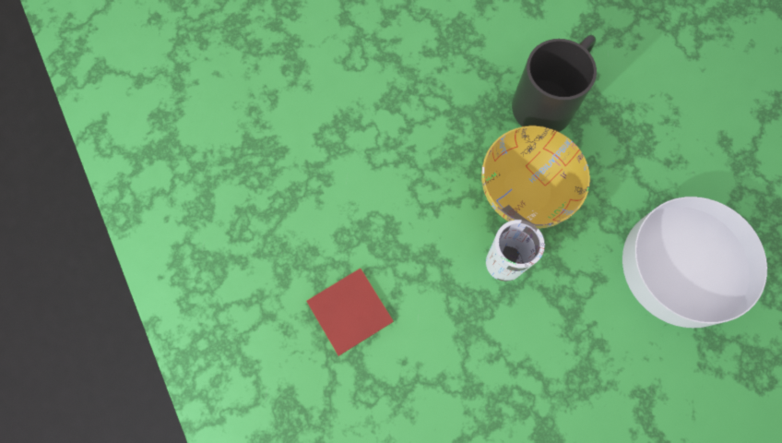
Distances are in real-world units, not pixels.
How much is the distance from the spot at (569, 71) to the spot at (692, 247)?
about 22.1 centimetres

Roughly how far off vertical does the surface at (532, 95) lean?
about 0°

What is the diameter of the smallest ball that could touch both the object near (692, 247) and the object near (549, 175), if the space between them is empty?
about 6.1 centimetres

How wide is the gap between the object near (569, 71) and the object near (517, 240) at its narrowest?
about 12.8 centimetres

